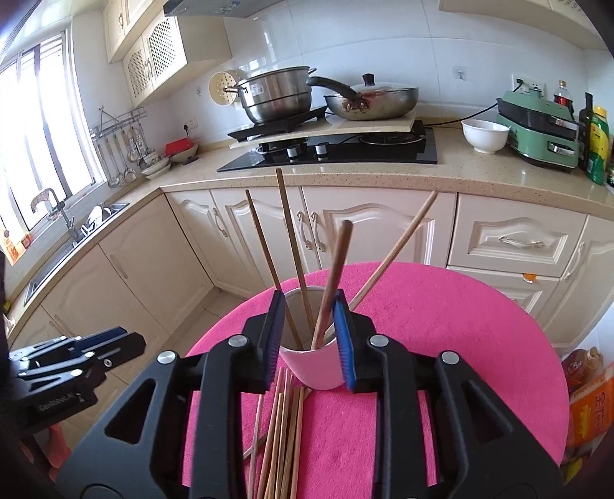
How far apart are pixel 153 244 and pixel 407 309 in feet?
3.761

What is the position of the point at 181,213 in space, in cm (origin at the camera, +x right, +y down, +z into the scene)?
(-63.3, -11.2, 105.1)

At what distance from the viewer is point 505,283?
49.1cm

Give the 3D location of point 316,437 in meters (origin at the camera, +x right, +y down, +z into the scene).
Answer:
(0.009, 0.221, 0.189)

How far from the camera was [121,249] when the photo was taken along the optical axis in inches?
32.81

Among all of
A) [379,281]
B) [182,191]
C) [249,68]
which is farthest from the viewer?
[249,68]

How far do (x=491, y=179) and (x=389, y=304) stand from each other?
0.358 meters

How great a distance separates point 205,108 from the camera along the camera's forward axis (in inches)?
51.15

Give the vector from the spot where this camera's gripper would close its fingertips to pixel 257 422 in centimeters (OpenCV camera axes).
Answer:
(-6.1, 17.9, 7.7)

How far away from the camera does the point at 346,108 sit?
1.983 feet

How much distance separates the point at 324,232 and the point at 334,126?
0.322m

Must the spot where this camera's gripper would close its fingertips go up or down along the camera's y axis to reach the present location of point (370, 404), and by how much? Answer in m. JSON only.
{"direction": "down", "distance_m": 0.153}

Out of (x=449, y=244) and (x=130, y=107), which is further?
(x=130, y=107)

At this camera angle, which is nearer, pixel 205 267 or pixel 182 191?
pixel 182 191

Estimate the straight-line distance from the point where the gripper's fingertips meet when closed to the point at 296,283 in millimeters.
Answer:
278

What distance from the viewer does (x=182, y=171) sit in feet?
3.736

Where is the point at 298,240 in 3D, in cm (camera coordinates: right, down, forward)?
(-3.4, 1.5, 78.0)

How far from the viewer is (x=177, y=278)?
114.8 cm

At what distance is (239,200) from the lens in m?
0.790

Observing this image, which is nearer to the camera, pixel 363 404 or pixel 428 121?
pixel 363 404

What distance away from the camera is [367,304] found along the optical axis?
335 millimetres

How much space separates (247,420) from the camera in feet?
0.702

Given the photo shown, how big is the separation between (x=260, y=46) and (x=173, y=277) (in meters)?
1.318

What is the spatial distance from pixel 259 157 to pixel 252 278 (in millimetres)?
561

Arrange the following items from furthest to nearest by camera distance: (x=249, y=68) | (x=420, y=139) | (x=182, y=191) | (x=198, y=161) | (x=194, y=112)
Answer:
1. (x=194, y=112)
2. (x=198, y=161)
3. (x=249, y=68)
4. (x=182, y=191)
5. (x=420, y=139)

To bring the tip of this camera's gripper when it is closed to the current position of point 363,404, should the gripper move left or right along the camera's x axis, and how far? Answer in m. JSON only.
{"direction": "right", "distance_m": 0.061}

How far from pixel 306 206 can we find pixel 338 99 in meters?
0.334
